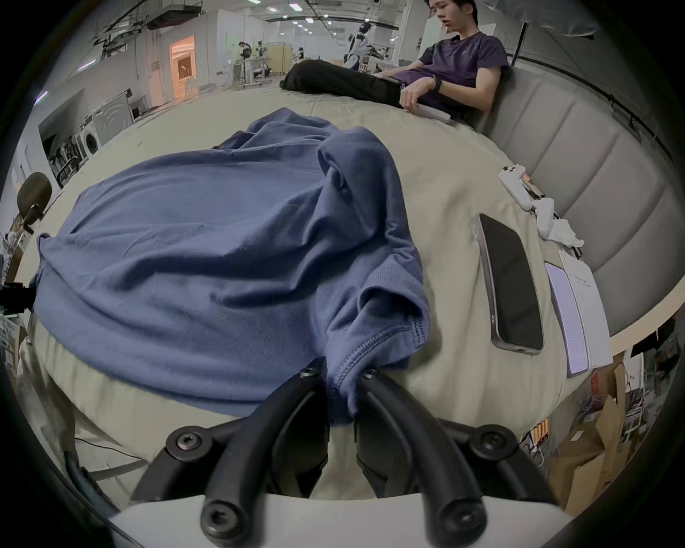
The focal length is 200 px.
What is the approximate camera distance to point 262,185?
0.607 ft

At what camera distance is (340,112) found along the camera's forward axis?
0.37m

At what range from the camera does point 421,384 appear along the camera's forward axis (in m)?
0.12

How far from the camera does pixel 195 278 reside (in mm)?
128

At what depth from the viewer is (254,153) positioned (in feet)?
0.67

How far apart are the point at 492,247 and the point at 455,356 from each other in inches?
5.30

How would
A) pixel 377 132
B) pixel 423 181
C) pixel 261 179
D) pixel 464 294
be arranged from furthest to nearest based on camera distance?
pixel 377 132 > pixel 423 181 > pixel 261 179 > pixel 464 294

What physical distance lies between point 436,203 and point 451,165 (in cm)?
15.0

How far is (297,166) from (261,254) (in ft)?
0.43

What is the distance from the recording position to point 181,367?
0.317 ft

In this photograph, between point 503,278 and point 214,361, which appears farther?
point 503,278

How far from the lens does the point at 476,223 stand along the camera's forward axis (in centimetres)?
20.7

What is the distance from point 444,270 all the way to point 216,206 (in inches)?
8.90

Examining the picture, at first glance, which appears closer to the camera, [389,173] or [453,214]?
[389,173]

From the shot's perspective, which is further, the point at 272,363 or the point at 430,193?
the point at 430,193

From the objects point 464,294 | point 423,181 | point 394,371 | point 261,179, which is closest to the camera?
point 394,371

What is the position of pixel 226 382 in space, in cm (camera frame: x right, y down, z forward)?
(-7.2, 6.7, 10.0)

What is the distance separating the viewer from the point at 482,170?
314 mm

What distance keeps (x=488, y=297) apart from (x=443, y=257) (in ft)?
0.20

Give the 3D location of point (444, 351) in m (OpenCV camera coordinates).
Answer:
(0.077, 0.058, 0.135)

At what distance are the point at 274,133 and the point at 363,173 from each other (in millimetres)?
193

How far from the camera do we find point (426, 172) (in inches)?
9.99

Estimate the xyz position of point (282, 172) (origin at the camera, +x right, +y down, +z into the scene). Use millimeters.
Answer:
(-66, -111, 198)
